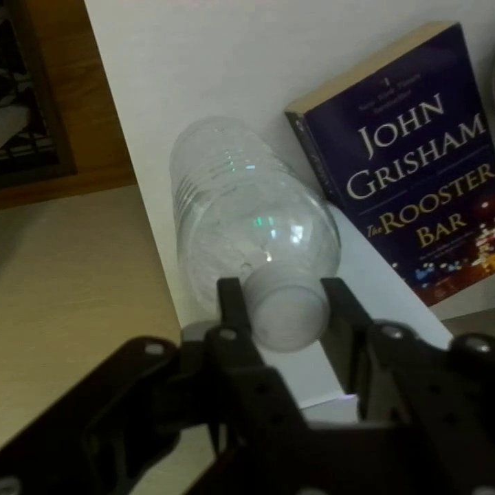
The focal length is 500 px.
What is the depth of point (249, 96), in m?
0.330
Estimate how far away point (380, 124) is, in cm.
31.8
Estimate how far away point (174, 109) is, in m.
0.330
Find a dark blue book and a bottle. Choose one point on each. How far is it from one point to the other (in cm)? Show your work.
Dark blue book: pixel (416, 165), depth ~ 33.4 cm
Bottle: pixel (250, 206), depth ~ 18.9 cm
Difference across the image ~ 13.3 cm
Depth difference = 33.4 - 18.9 = 14.5 cm
Total distance = sqrt(difference across the image**2 + depth difference**2) = sqrt(13.3**2 + 14.5**2) = 19.7 cm
